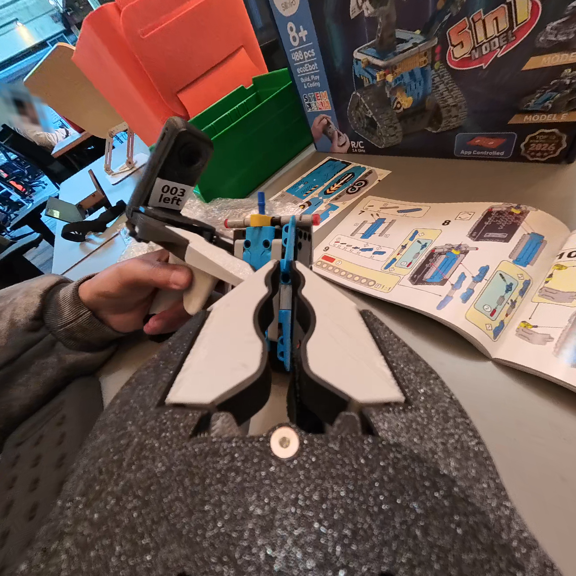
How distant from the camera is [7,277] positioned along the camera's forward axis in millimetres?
761

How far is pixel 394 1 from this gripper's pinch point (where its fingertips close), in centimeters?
26.7

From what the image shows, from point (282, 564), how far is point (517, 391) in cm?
17.4

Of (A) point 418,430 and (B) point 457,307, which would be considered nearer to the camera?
(A) point 418,430

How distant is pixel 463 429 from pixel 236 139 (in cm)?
41.4

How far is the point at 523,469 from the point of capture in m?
0.12

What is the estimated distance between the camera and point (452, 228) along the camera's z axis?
8.29 inches

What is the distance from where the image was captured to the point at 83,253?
0.54 metres

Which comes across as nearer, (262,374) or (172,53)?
(262,374)

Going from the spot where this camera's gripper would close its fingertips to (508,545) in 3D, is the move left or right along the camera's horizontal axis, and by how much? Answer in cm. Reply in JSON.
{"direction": "right", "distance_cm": 3.8}

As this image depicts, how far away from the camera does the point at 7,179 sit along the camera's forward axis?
4092 mm

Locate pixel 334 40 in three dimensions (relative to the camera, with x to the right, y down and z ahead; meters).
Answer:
(0.053, -0.278, 0.271)

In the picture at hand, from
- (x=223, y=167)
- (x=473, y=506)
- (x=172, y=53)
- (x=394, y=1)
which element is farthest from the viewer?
(x=172, y=53)

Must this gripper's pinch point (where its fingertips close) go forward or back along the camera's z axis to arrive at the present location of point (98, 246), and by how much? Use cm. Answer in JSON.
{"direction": "forward", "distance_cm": 37.9}

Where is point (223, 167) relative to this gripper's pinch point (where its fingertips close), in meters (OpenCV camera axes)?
(-0.097, -0.169, 0.216)

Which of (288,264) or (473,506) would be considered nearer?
(473,506)

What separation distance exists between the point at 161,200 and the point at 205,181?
139mm

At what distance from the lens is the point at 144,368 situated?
7.2 cm

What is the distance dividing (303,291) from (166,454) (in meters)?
0.07

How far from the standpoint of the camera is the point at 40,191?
4364mm

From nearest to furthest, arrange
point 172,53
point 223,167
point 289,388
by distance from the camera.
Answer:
1. point 289,388
2. point 223,167
3. point 172,53

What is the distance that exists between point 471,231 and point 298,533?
23.3cm

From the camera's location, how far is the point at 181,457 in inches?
1.94

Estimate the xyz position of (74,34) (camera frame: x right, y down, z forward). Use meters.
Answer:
(-3.722, -4.419, 4.220)

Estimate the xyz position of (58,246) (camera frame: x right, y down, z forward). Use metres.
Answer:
(-0.598, -0.107, 0.630)

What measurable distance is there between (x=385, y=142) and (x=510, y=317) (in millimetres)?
275

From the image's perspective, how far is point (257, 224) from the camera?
0.541 feet
